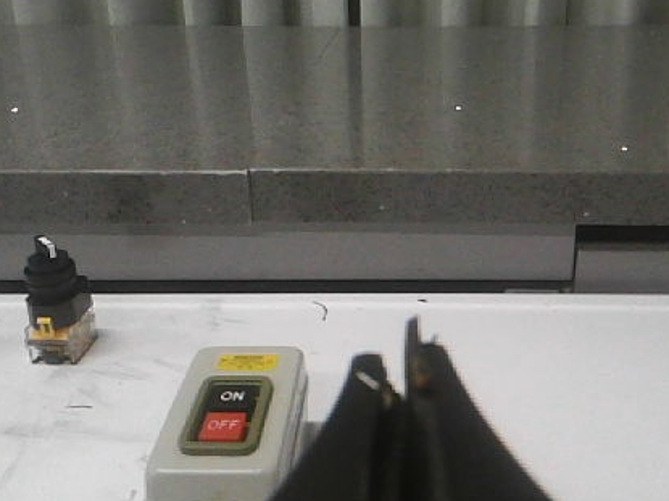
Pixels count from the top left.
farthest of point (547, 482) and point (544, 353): point (544, 353)
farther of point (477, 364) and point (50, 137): point (50, 137)
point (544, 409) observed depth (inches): 17.1
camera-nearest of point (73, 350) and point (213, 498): point (213, 498)
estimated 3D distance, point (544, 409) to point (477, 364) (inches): 2.1
